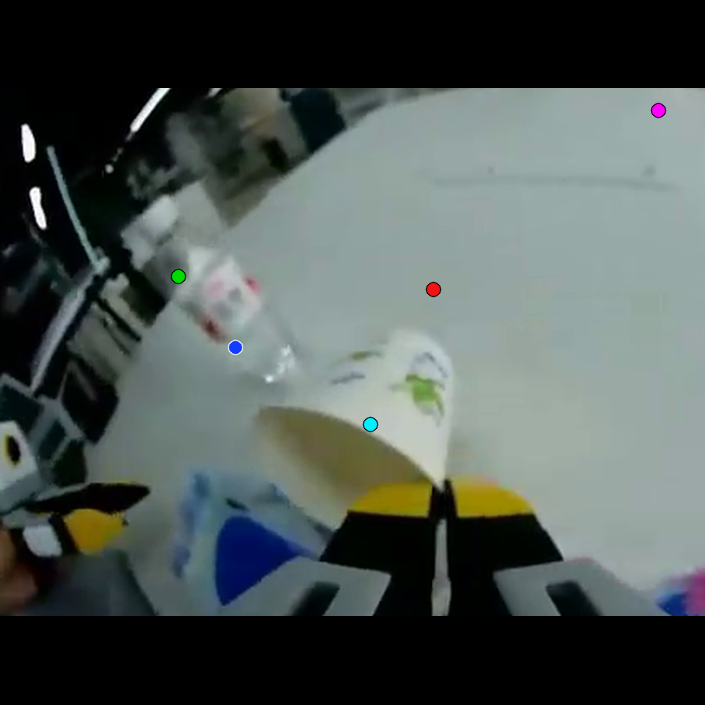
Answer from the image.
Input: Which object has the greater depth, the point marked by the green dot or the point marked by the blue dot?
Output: the point marked by the blue dot
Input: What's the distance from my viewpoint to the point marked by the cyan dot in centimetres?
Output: 10.2 cm
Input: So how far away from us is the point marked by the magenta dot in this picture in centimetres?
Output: 30.2 cm
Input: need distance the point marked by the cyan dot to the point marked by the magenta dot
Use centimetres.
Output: 67.1 cm
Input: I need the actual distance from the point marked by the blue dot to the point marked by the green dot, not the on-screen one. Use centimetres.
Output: 7.2 cm
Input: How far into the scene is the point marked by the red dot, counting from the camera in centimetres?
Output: 28.1 cm
